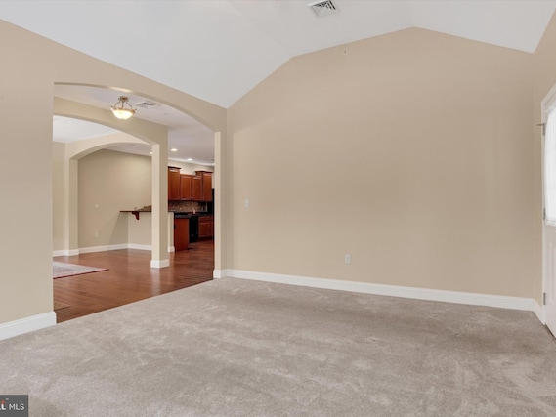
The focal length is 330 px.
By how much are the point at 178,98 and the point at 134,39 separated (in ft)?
3.46

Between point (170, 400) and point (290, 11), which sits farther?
point (290, 11)

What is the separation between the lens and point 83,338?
287 cm

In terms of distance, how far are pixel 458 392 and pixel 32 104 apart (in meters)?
4.10

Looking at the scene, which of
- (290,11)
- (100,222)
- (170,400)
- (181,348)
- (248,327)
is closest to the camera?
(170,400)

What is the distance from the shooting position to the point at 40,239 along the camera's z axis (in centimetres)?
312

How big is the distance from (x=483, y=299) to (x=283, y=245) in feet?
8.54

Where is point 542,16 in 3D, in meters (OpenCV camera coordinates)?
(2.39, -1.74, 3.02)

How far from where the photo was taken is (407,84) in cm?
420

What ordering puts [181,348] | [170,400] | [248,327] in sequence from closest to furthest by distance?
[170,400] → [181,348] → [248,327]

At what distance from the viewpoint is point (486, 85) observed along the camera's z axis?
3.80 meters

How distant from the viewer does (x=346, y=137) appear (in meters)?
4.58

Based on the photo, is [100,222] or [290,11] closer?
[290,11]

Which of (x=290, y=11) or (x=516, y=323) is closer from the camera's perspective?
(x=516, y=323)

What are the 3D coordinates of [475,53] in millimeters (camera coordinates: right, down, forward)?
(2276, -1793, 3854)

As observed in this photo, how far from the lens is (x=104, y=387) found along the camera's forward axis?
207 cm

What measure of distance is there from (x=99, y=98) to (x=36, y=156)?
221 centimetres

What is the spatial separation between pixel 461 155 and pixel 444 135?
12.5 inches

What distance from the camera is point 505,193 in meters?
3.73

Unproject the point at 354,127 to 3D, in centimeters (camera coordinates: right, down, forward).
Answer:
(104, -110, 453)

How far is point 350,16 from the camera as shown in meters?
3.95

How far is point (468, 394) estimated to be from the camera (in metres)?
2.02

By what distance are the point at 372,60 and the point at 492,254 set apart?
2.83 meters
